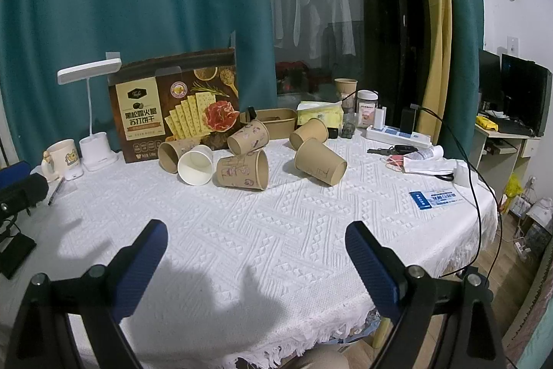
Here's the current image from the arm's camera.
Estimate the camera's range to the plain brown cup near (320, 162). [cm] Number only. 41.4
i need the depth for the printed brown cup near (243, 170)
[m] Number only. 0.410
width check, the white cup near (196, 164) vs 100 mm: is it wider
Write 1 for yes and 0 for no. 0
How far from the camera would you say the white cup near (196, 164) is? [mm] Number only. 461
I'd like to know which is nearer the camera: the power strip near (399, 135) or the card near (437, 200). card
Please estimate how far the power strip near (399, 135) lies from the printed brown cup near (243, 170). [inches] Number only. 17.3
